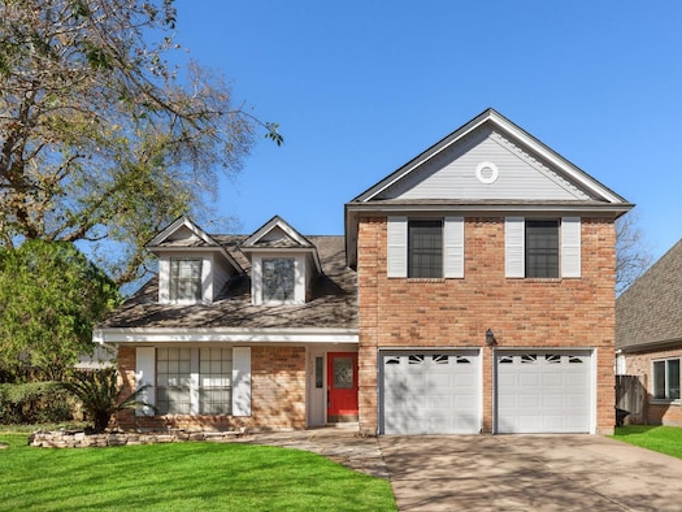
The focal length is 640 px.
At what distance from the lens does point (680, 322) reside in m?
20.9

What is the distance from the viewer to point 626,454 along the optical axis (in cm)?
1313

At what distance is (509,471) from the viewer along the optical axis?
11.2m

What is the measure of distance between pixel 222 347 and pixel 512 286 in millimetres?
8123

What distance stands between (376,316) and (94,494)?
8618 millimetres

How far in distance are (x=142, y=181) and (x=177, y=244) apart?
867 cm

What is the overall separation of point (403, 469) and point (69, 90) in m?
8.61

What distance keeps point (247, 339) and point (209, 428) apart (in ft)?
8.91

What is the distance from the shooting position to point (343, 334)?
55.7ft

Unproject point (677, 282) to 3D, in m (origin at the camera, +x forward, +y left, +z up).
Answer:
(23.22, -12.55, -1.00)

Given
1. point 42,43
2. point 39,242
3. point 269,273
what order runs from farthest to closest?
point 39,242
point 269,273
point 42,43

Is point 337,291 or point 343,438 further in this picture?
point 337,291

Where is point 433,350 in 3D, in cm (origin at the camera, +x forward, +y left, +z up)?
(1635, -239, -244)

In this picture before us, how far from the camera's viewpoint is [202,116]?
28.4 ft

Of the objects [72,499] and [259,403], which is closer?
[72,499]

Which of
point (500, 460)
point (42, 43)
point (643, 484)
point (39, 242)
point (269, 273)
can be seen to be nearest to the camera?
point (42, 43)

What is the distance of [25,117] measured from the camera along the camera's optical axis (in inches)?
517

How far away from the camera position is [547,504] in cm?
871

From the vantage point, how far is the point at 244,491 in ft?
30.4

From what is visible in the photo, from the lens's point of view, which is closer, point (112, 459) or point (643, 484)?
point (643, 484)

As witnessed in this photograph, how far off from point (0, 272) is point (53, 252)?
1.87m

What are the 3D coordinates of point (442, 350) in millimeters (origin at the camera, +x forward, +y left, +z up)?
(16358, -2626, -2438)

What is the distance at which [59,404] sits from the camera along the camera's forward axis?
2008 cm
